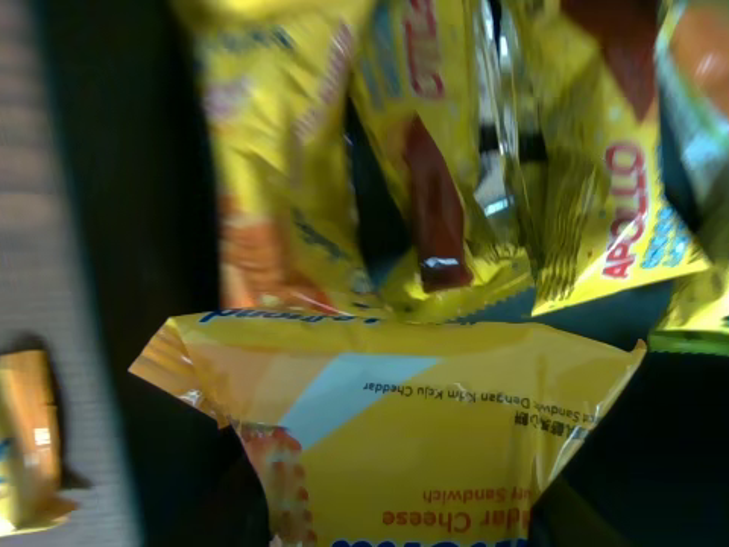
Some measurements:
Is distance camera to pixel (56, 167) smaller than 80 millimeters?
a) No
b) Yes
a)

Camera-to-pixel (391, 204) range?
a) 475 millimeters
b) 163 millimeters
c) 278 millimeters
b)

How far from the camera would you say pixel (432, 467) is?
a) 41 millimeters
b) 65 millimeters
b)

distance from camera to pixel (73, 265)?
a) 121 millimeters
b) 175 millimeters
b)

